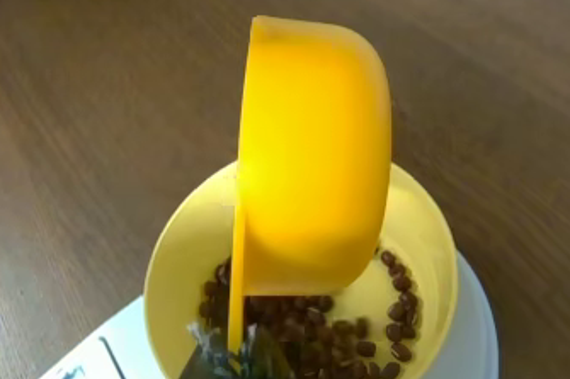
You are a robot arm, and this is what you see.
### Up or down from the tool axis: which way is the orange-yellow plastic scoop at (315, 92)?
Up.

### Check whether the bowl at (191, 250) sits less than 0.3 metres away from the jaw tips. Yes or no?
Yes.

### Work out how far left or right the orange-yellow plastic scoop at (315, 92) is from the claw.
Right 1.3 centimetres.

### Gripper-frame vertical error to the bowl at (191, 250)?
Down 6.8 centimetres.

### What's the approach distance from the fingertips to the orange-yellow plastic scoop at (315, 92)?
About 2.8 centimetres.

